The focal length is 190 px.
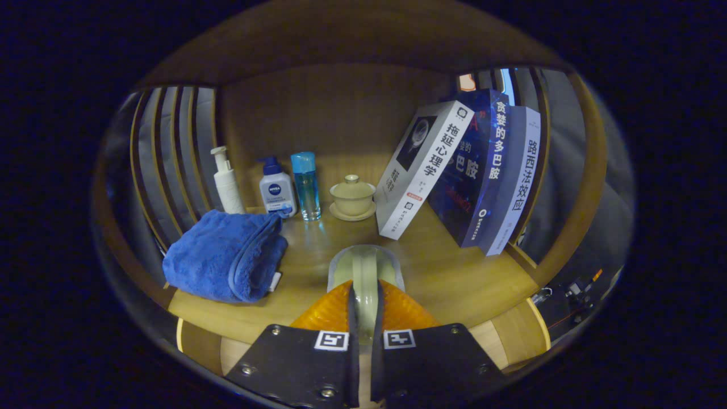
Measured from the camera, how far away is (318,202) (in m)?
0.342

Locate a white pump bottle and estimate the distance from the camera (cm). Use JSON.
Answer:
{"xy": [226, 182], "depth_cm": 26.5}

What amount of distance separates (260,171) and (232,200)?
106 millimetres

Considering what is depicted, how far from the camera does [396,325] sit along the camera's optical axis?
7.5 centimetres

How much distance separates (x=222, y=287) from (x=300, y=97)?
0.379 metres

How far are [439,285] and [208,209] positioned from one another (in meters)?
0.411

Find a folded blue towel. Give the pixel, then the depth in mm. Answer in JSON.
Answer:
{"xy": [227, 255], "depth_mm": 156}

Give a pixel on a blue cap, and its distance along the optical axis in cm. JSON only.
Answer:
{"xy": [271, 167], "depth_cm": 29.6}

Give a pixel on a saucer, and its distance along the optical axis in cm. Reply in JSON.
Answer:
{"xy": [346, 217], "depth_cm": 32.2}

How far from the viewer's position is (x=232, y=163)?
0.327 m

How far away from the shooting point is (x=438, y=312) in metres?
0.164

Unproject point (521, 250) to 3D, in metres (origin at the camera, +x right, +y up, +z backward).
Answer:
(0.241, -0.069, -0.212)

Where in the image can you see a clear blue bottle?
(306, 186)

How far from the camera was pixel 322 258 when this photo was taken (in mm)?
249

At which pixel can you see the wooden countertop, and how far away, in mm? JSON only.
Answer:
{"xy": [454, 278], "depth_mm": 207}

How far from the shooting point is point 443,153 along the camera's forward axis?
8.50 inches

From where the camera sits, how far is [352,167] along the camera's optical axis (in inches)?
15.20

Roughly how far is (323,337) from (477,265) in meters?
0.241

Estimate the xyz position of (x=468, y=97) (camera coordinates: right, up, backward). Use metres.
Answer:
(0.144, 0.188, -0.186)

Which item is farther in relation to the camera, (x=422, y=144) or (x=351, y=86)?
(x=351, y=86)

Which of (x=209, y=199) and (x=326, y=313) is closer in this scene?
(x=326, y=313)

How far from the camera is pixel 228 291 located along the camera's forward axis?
0.437 ft
